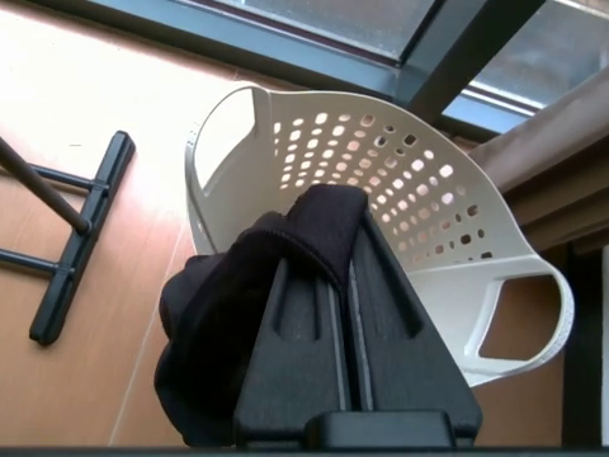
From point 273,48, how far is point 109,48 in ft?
1.18

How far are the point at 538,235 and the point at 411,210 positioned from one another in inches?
10.07

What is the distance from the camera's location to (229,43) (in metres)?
0.84

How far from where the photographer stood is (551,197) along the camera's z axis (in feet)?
2.35

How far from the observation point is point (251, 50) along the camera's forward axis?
847mm

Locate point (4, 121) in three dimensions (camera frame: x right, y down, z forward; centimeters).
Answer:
(-58.0, -20.7, 77.8)

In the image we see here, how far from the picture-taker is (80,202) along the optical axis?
29.79 inches

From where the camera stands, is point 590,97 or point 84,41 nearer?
point 590,97

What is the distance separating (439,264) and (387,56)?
49.6 centimetres

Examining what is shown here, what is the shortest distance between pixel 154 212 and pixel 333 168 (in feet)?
1.18

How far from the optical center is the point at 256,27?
881mm

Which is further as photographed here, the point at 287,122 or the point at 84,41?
the point at 84,41

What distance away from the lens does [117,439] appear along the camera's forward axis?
62.8 centimetres

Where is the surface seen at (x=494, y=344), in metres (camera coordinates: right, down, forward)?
(0.379, 0.232, 0.820)

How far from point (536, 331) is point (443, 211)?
373mm

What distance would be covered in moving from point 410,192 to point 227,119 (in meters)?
0.41

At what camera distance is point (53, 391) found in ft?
2.05

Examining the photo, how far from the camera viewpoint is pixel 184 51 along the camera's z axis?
2.938 ft

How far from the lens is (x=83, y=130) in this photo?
2.648 feet

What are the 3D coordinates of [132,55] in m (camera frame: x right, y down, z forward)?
(-0.372, -0.374, 0.877)
